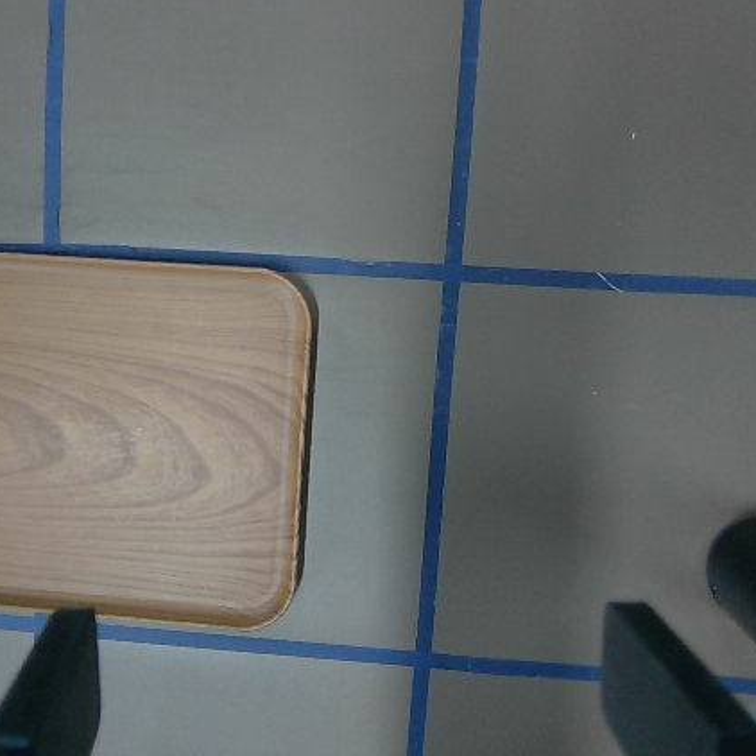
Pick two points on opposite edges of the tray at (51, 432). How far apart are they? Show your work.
True span ≈ 22.3 cm
Edge pixels: (45, 607), (67, 259)
Span in pixels = √((67 − 45)² + (607 − 259)²) = 349 px
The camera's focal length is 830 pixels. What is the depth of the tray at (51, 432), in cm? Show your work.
Distance from the camera = focal length × true span ÷ span in pixels = 830 × 22.3 ÷ 349 = 53.0 cm
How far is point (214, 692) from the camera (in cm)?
52.9
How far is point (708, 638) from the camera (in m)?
0.50
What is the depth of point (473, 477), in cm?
50.3
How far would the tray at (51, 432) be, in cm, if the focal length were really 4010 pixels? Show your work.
Distance from the camera = focal length × true span ÷ span in pixels = 4010 × 22.3 ÷ 349 = 256.2 cm
